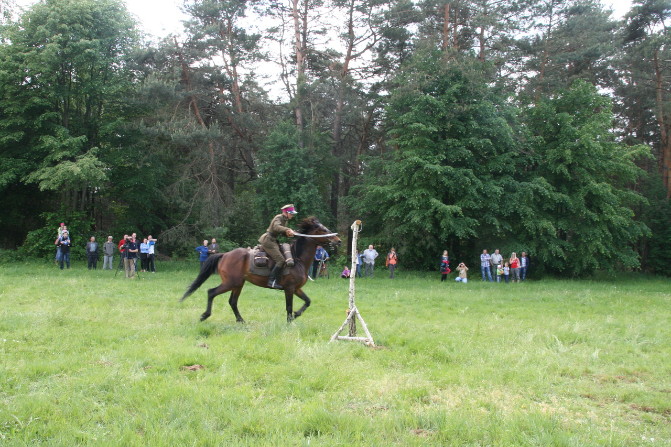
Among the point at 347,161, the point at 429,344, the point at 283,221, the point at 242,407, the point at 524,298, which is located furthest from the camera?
the point at 347,161

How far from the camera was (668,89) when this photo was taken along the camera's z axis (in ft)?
97.7

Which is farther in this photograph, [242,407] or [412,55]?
[412,55]

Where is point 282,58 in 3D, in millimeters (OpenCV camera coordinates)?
(-3706, -11503, 30781)

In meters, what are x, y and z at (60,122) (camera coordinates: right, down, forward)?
(-16.57, -6.09, 26.58)

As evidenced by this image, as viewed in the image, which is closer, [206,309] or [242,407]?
[242,407]

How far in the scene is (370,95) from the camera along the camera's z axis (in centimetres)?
2984

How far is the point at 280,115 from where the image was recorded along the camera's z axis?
1252 inches

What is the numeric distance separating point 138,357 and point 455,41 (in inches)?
1048

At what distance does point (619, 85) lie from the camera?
31.8 metres

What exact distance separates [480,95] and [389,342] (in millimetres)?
19522

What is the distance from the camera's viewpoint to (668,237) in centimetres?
2919

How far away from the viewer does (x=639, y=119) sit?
3303cm

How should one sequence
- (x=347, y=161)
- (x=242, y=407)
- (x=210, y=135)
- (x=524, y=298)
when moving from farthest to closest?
(x=347, y=161) > (x=210, y=135) > (x=524, y=298) > (x=242, y=407)

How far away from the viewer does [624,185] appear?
28.9 metres

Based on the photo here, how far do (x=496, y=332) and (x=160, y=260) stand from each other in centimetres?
2412

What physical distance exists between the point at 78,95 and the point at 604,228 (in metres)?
30.9

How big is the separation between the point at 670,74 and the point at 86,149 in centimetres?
3811

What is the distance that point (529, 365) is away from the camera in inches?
262

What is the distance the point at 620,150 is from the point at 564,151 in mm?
4271

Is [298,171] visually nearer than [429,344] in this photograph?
No

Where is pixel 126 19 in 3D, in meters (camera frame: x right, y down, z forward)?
(-12.35, -12.09, 26.12)

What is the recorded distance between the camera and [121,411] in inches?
184
